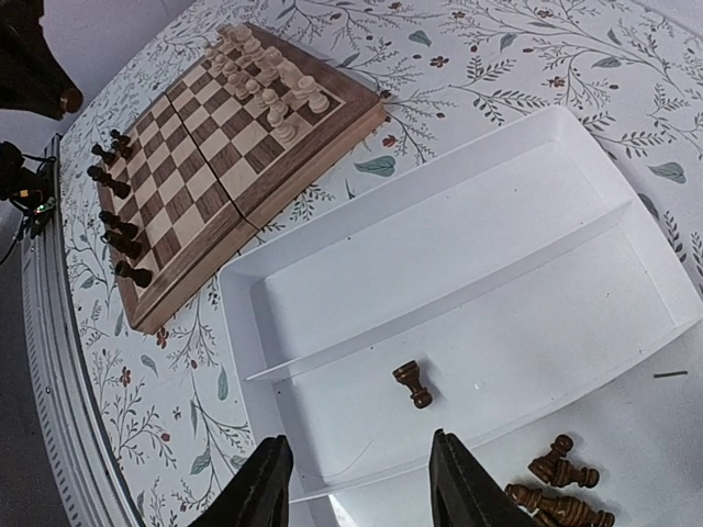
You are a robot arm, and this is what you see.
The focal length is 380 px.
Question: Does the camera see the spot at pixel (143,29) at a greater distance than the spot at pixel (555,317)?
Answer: Yes

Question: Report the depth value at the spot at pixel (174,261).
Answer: Roughly 28.7 cm

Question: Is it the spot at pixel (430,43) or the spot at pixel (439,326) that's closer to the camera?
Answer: The spot at pixel (439,326)

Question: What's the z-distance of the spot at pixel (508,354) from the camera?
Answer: Roughly 20.1 cm

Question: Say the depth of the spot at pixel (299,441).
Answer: Roughly 22.3 cm

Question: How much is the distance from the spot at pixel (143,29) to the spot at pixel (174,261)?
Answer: Roughly 67.2 cm

